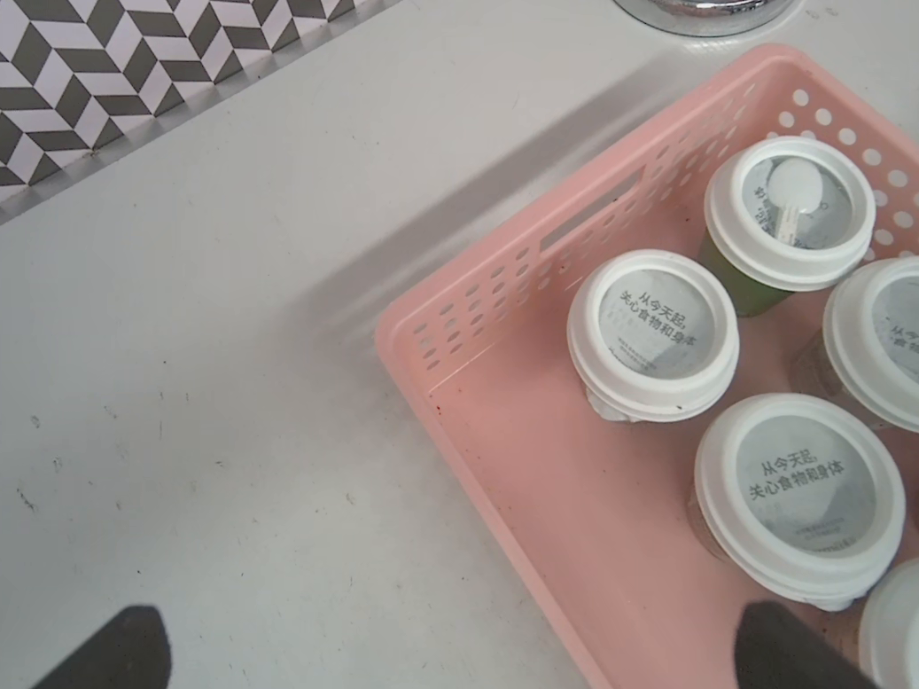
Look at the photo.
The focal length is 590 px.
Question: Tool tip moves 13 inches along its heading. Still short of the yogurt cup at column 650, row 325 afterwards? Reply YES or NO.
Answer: NO

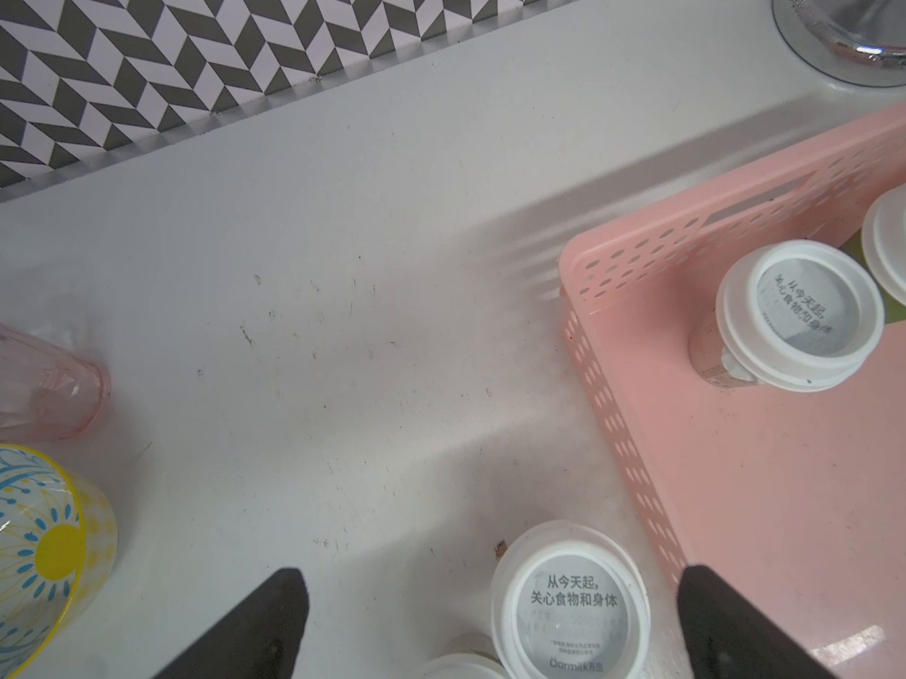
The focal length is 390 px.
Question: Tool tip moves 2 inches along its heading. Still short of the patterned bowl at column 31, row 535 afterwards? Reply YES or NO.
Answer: YES

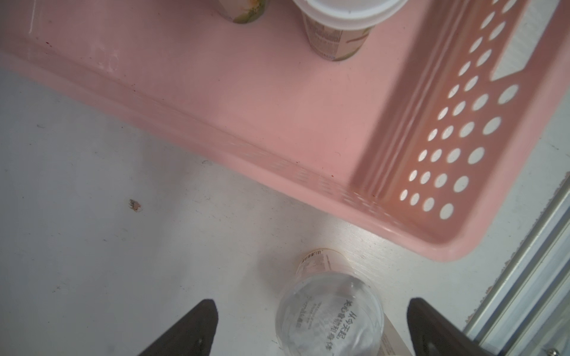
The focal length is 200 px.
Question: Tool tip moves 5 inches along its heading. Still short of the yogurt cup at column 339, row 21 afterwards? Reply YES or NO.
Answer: NO

